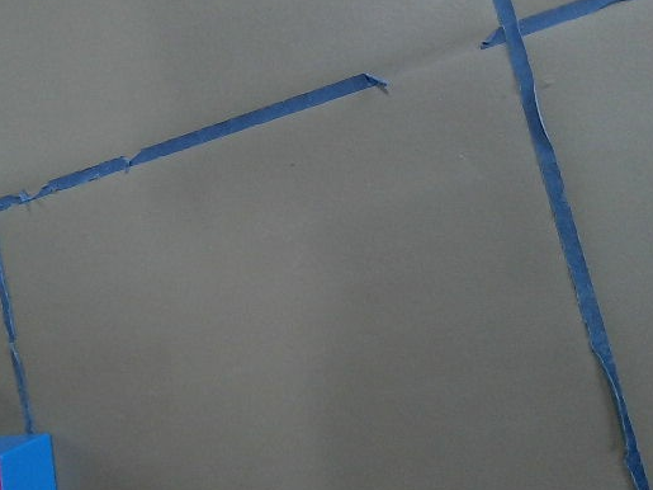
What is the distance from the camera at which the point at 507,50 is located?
1.158 feet

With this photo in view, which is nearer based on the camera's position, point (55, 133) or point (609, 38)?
point (609, 38)

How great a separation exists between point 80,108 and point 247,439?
0.871 feet

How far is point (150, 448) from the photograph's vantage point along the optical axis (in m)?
0.410

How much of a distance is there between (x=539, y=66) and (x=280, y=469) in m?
0.299

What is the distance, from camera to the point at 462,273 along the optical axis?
359 millimetres

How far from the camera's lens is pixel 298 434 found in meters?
0.384

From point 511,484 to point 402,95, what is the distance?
24.2cm

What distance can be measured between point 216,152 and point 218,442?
0.196 metres

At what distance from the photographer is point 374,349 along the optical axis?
1.221ft

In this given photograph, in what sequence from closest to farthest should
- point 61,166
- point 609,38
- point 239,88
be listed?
1. point 609,38
2. point 239,88
3. point 61,166

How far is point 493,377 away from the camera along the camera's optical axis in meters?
0.355

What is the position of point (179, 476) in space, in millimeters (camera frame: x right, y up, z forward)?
(-101, -159, 404)

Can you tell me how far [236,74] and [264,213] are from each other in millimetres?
97

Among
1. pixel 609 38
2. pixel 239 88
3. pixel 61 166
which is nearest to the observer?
pixel 609 38

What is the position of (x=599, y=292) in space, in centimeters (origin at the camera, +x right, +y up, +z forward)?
(15.5, -2.7, 34.2)

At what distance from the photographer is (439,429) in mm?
363

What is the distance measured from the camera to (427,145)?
36.4cm

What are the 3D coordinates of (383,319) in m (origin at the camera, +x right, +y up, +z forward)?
(0.036, -0.046, 0.371)

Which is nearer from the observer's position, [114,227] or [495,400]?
[495,400]

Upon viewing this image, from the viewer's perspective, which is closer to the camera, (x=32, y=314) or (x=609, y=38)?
(x=609, y=38)

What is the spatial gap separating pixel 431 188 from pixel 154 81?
209 mm

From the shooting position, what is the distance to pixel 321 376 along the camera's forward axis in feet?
1.248
